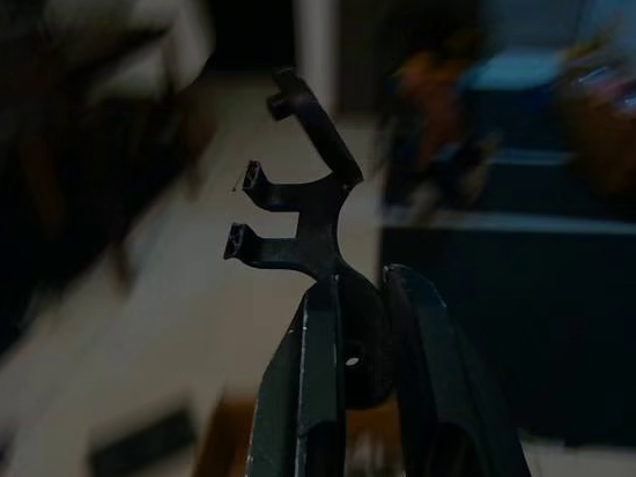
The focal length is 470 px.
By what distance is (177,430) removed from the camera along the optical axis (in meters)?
1.022

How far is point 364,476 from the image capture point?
885 mm

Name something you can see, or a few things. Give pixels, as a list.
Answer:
- black pronged plastic bracket [297,194]

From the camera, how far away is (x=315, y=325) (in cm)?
8.4

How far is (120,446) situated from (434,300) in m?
1.092

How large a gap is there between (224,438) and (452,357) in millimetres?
948

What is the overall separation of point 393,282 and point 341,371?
2.6cm

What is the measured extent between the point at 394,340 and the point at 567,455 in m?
1.100

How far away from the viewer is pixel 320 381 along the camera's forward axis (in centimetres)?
7.3

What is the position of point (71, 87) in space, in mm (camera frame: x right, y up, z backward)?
(-571, 351, -1084)

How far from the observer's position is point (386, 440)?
3.055 ft

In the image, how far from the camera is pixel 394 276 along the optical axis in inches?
3.80

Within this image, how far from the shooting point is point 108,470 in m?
0.968

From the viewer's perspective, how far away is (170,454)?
987mm

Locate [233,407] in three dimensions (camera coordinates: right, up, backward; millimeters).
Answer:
(-162, -323, -914)
